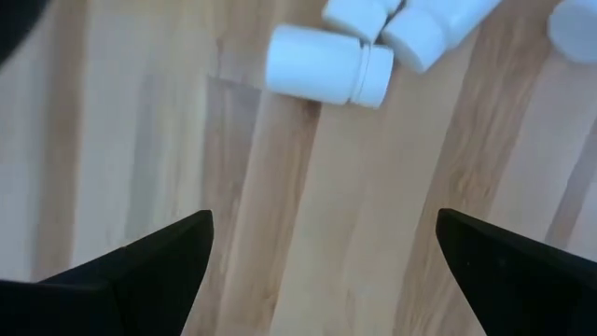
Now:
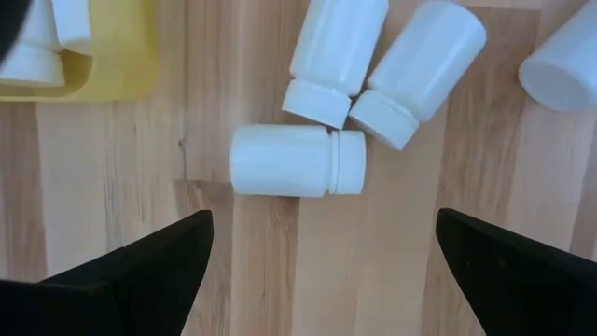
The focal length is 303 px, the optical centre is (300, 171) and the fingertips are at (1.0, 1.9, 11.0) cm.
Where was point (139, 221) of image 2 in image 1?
[169, 114]
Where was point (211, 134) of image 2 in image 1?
[248, 37]
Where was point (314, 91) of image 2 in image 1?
out of view
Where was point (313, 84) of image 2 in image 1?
out of view
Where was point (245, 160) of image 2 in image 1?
[282, 56]
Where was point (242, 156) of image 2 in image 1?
[280, 52]
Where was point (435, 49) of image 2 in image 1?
out of view
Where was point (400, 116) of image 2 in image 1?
[432, 33]
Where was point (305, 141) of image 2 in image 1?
[338, 48]
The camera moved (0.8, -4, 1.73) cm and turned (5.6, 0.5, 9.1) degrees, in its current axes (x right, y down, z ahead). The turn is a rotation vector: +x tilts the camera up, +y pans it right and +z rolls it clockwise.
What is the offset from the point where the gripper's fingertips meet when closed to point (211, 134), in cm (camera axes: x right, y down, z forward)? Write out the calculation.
Same point in image 1: (248, 37)
Lens distortion: small
Corrected for the turn = (248, 37) rotated by (-5.6, -0.5, -9.1) degrees = (230, 80)
Shift in y = 80 - 134 = -54 px
Pixels from centre = 80 - 171 = -91 px
Depth = (focal length × move down - pixels from centre × move ahead) / shift = (303 × (-4) - (-91) × 1.73) / (-54) = (-1212 - (-157.43)) / (-54) = -1054.57 / (-54) = 19.5 cm
Right of the camera = (x - centre x) × depth / focal length = (211 - 300) × 19.5 / 303 = -5.7 cm
Down from the camera = (y - centre y) × depth / focal length = (134 - 171) × 19.5 / 303 = -2.4 cm
From the fingertips = (right, down, depth) - fingertips = (-5.7, -2.4, 19.5) - (1.0, 1.9, 11.0) = (-6.7, -4.3, 8.5) cm
Between the fingers? no
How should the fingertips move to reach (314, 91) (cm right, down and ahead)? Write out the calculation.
Same point in image 1: out of view, so can't triangulate
Depth ≈ 15.2 cm
Right of the camera = (x - centre x) × depth / focal length = (314 - 300) × 15.2 / 303 = 0.7 cm
Down from the camera = (y - centre y) × depth / focal length = (91 - 171) × 15.2 / 303 = -4.0 cm
From the fingertips = (right, down, depth) - fingertips = (0.7, -4.0, 15.2) - (1.0, 1.9, 11.0) = (-0.3, -5.9, 4.2) cm
Between the fingers? no
